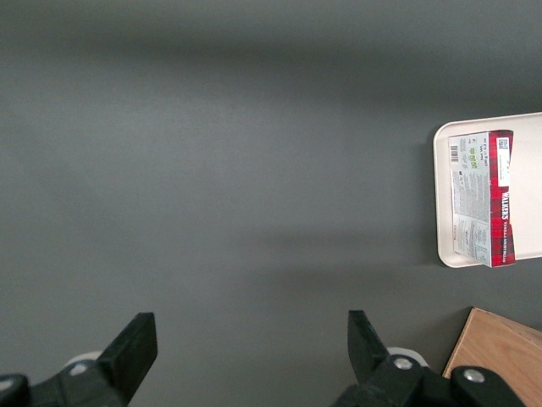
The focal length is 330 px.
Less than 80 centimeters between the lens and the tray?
yep
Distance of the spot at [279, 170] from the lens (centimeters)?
57.8
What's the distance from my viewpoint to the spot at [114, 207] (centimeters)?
57.2
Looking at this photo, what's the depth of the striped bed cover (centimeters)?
no striped bed cover in view
